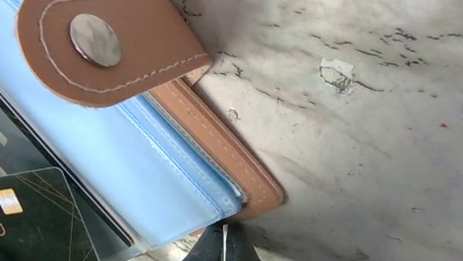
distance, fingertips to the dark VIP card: 9cm
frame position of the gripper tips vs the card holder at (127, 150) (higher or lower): Lower
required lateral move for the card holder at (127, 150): Left
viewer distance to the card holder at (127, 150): 14cm
